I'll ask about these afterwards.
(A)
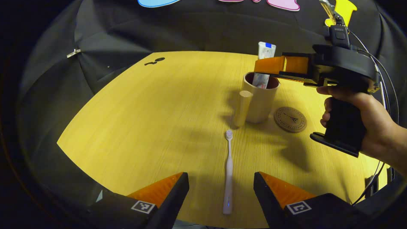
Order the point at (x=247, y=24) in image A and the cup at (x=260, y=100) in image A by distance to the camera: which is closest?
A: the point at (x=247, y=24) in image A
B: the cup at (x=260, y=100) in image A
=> B: the cup at (x=260, y=100) in image A
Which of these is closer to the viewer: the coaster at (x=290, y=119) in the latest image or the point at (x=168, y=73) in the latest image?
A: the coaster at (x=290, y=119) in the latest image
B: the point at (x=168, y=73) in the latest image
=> A: the coaster at (x=290, y=119) in the latest image
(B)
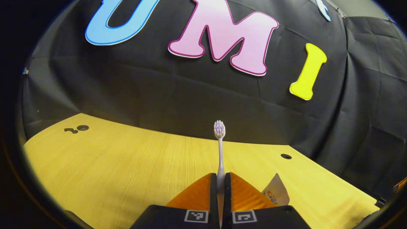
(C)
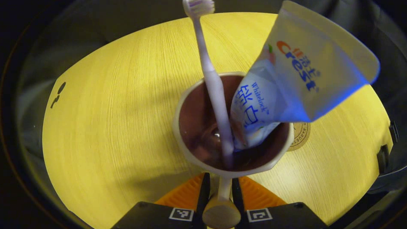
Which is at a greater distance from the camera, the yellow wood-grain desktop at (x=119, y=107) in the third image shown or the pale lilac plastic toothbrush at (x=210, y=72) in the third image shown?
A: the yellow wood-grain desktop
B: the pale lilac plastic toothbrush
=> A: the yellow wood-grain desktop
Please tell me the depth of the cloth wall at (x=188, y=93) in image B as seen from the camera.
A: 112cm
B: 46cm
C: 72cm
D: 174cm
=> B: 46cm
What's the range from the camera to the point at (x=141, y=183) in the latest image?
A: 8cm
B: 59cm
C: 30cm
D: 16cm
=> D: 16cm
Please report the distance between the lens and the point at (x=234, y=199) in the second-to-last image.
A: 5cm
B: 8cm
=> B: 8cm
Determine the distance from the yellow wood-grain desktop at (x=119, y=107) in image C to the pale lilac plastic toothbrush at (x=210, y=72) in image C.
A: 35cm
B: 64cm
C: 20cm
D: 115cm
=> C: 20cm
